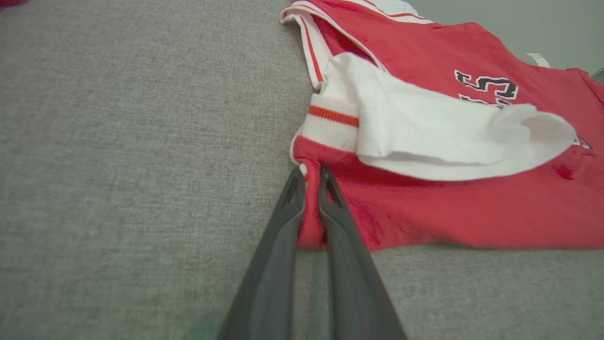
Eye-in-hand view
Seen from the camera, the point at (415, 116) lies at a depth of 10.5 cm.
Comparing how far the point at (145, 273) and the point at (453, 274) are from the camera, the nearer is the point at (145, 273).
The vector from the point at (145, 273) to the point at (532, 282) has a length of 17.2 cm.
